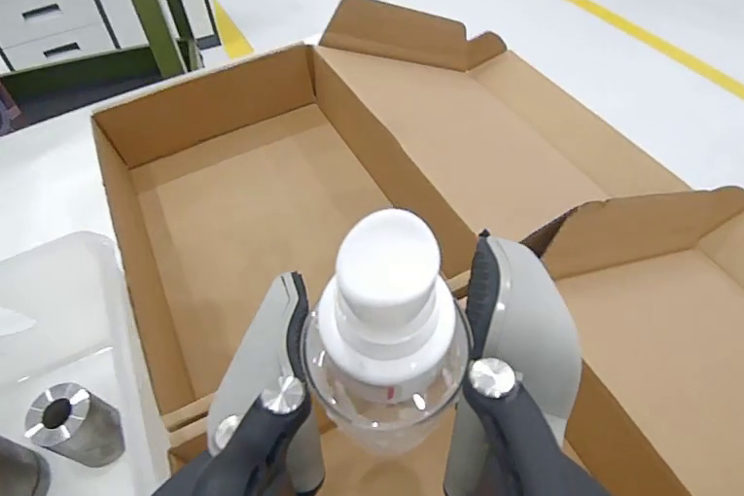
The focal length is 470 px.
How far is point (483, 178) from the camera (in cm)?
35.9
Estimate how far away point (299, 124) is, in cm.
47.9
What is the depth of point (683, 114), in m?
1.467
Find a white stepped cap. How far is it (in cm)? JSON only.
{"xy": [387, 306], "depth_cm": 8.2}
